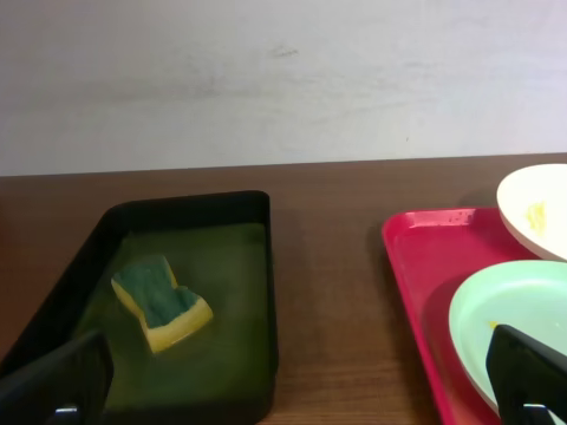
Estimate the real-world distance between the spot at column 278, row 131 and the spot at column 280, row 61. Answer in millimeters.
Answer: Somewhere around 105 mm.
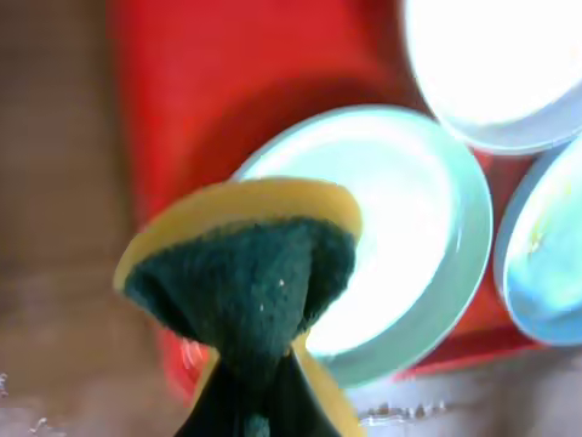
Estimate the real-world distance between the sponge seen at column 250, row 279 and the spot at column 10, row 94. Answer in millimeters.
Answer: Somewhere around 174 mm.
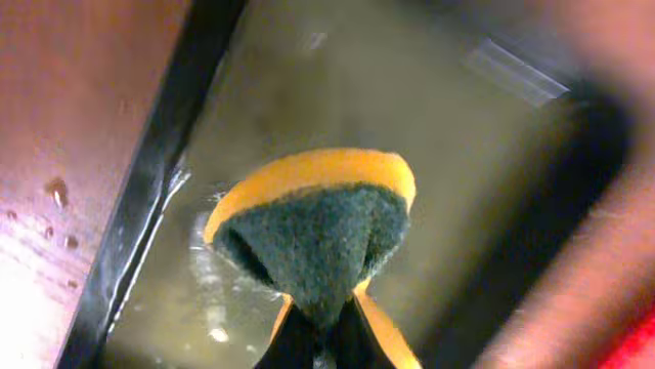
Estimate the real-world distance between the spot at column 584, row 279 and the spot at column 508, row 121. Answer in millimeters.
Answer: Somewhere around 120 mm.
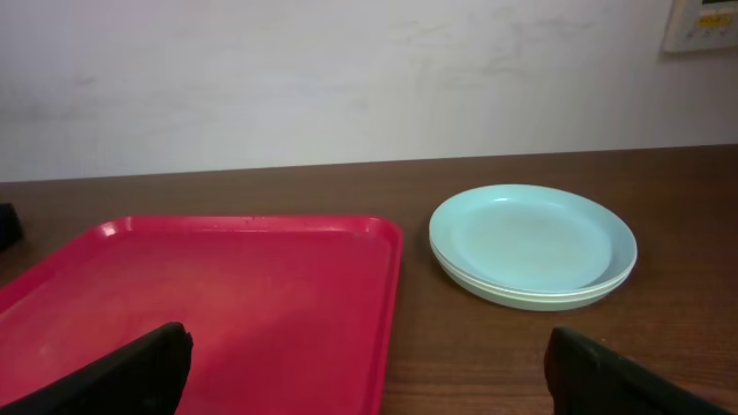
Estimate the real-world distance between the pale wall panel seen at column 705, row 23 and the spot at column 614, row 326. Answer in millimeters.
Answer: Somewhere around 449 mm.
